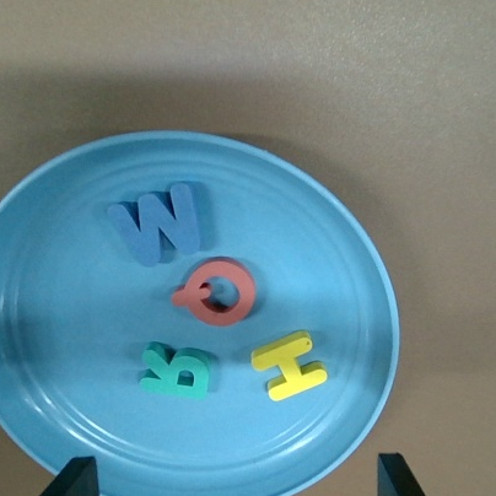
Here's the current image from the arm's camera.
| the round blue plate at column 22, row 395 forward distance from tips along the approach axis | 7 cm |
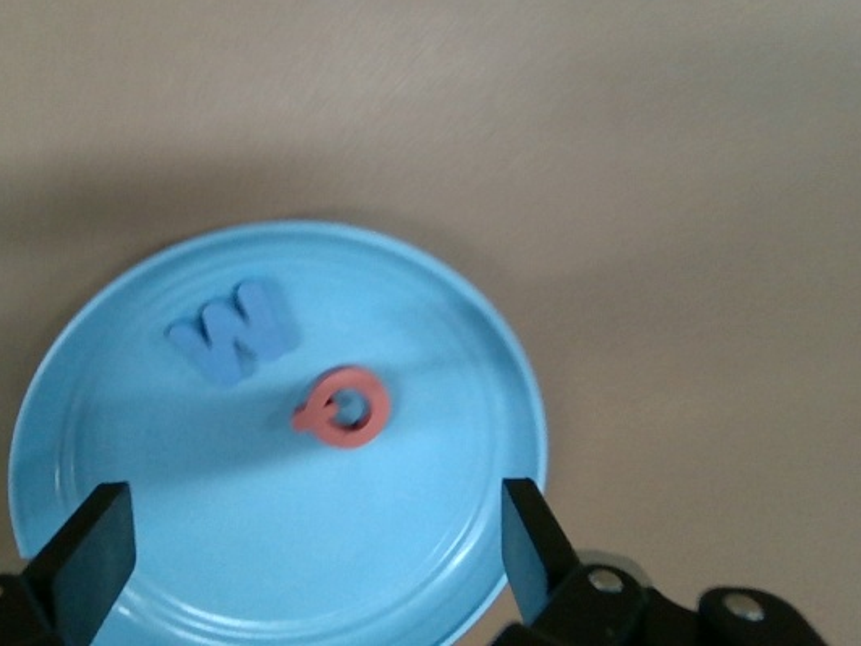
| the blue plate at column 97, row 371 forward distance from tips along the approach axis | 7 cm |
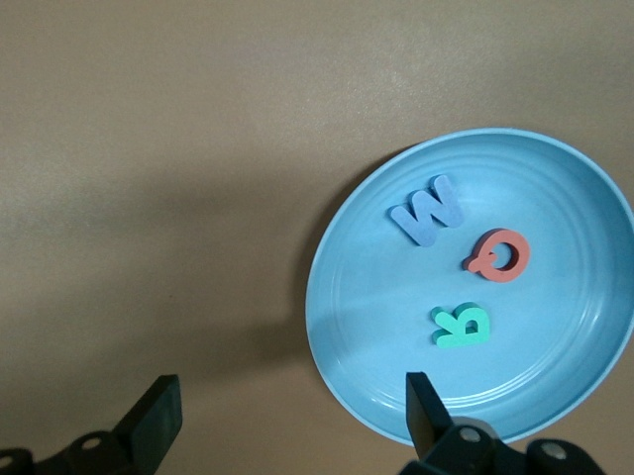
| the blue plate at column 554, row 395 forward distance from tips along the approach axis | 7 cm |
